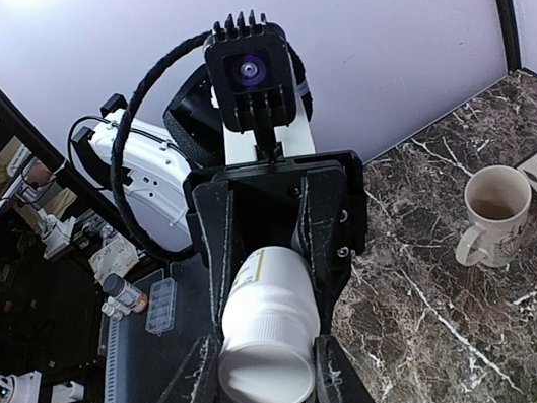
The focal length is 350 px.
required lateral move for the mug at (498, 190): Right
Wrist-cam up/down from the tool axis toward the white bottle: Up
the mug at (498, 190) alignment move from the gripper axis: 31.9 cm to the right and 10.4 cm down
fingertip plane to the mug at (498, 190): 29.3 cm
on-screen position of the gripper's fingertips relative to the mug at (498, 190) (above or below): Below
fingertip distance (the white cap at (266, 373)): 1.1 cm
